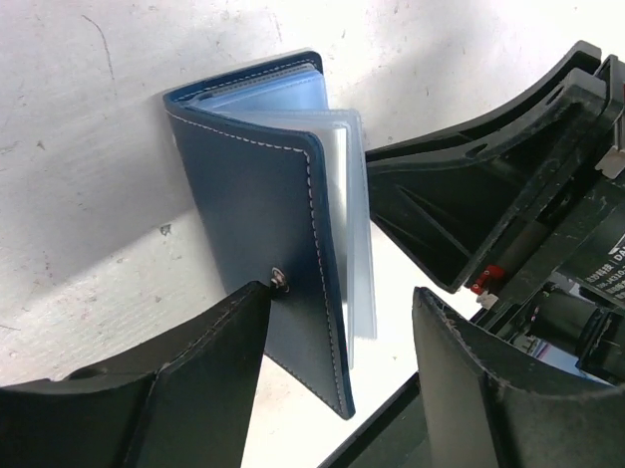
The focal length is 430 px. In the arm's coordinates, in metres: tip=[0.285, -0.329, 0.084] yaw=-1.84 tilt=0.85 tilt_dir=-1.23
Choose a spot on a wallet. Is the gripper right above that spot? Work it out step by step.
Wallet: at (272, 149)
Going straight down, the gripper lands at: (234, 231)
Offset right in the image ≈ -0.021 m, after correcting for the viewing angle (in raw pixels, the point is right of the landing spot)
Offset up in the image ≈ 0.052 m
Image right, in the arm's axes = (cos(yaw), sin(yaw)) = (cos(-1.84), sin(-1.84)) = (-0.266, -0.964)
Image up, in the arm's axes = (-sin(yaw), cos(yaw)) = (0.964, -0.266)
Move = offset right × image right + offset up × image up = -0.021 × (-0.266, -0.964) + 0.052 × (0.964, -0.266) = (0.056, 0.006) m
New position = tip + move = (0.285, -0.329) + (0.056, 0.006) = (0.341, -0.323) m
Length of the move = √(0.056² + 0.006²) = 0.056 m
Lined up (within 0.02 m)? 0.056 ≥ 0.02, so no
